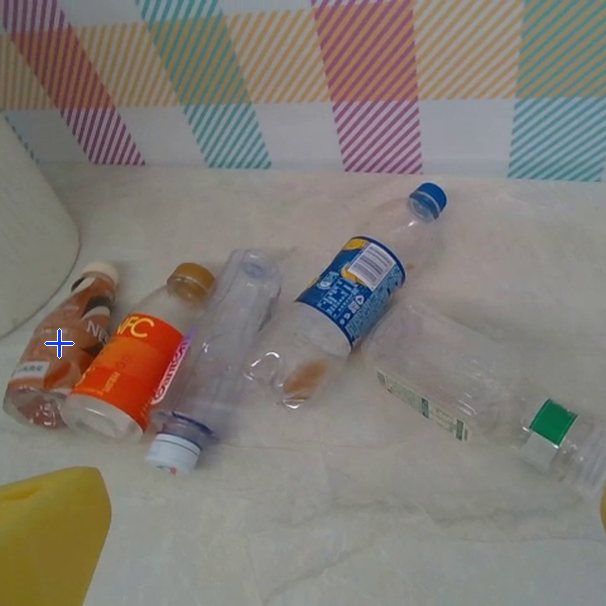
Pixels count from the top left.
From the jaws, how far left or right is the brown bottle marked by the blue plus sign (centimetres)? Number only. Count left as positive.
+22.1
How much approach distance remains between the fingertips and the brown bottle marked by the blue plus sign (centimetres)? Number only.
25.5
